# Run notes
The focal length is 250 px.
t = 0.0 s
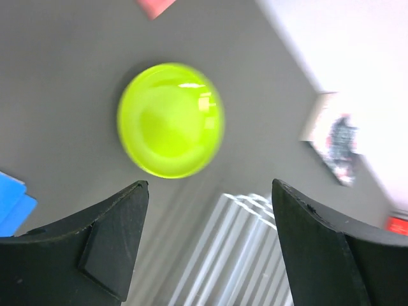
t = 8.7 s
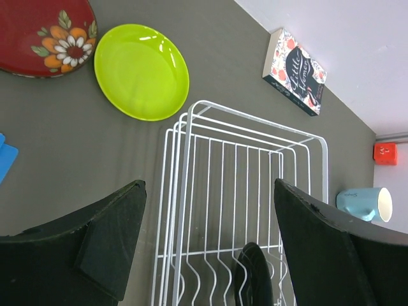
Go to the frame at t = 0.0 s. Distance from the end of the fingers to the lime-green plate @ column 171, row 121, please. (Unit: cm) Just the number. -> 21.4
